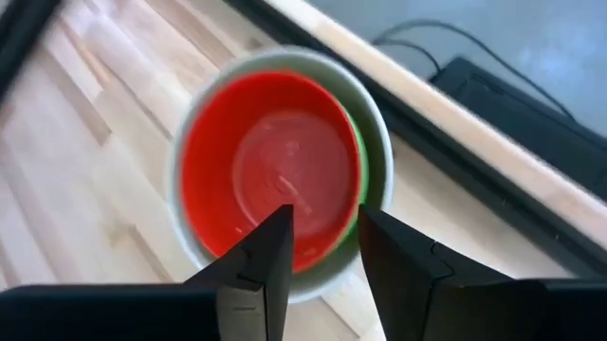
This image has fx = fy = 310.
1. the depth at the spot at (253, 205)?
Somewhere near 22.6 centimeters.
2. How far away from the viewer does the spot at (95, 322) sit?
That's 3.3 centimeters.
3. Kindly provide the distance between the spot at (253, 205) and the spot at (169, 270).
I get 13.2 centimeters.
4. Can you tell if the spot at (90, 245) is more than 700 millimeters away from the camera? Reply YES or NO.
NO.
